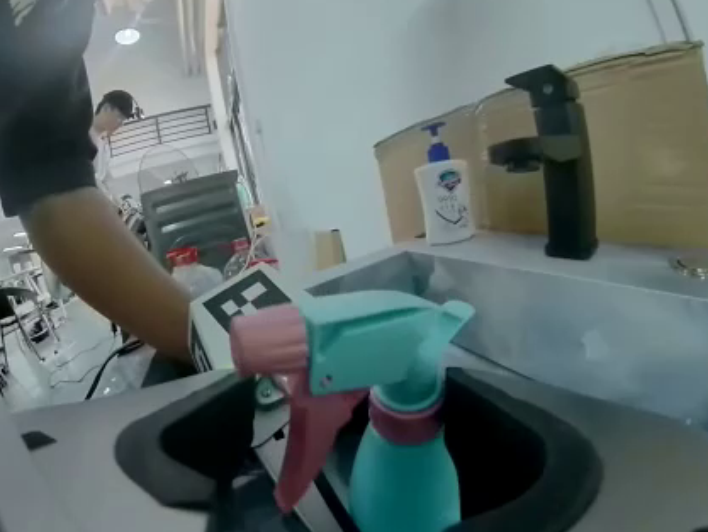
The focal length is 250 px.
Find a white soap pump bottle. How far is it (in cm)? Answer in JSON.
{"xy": [442, 181], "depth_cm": 33.9}
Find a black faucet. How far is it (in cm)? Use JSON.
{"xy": [559, 150], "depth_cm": 14.4}
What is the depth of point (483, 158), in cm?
37.0
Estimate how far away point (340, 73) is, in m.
0.671
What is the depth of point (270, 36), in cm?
105.5
